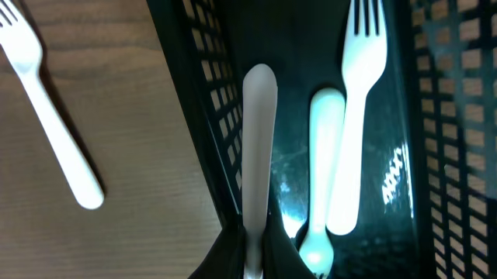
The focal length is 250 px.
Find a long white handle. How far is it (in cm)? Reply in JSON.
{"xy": [78, 173], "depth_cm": 18.4}
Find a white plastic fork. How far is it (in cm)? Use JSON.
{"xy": [365, 47], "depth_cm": 15.0}
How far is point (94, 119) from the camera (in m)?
0.181
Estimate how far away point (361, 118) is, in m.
0.164
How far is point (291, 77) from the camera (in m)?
0.164
